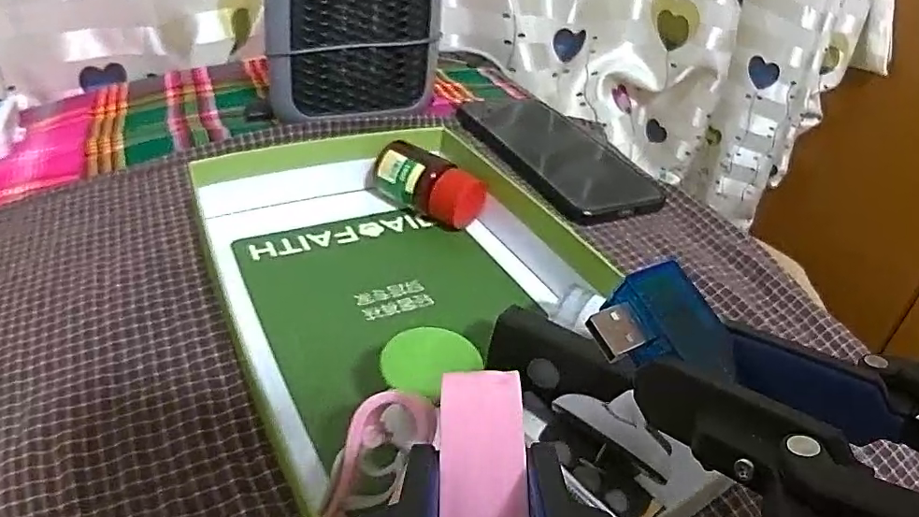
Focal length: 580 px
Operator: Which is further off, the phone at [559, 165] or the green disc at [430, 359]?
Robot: phone
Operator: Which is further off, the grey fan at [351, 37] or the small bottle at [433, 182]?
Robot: grey fan
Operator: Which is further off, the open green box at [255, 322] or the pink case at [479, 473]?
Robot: open green box
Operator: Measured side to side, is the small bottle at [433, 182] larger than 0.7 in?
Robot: Yes
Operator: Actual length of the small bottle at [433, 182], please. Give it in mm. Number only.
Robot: 62
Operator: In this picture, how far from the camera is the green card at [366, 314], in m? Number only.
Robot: 0.236
